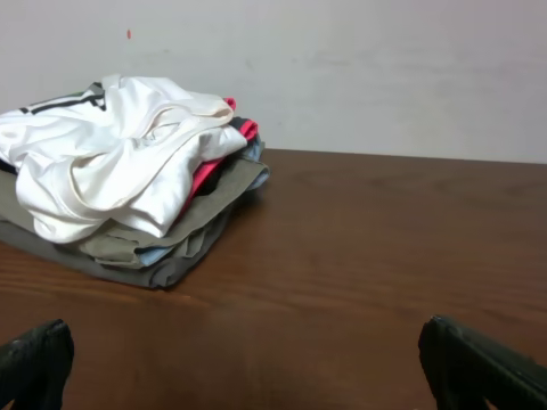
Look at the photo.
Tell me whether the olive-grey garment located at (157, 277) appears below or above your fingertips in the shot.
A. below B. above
B
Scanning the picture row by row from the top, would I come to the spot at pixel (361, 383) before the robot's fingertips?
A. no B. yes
A
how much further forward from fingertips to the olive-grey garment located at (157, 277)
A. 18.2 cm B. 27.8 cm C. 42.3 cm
A
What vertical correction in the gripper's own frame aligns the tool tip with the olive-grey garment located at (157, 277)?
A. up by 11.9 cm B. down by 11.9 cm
B
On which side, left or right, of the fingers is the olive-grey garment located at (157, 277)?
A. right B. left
B
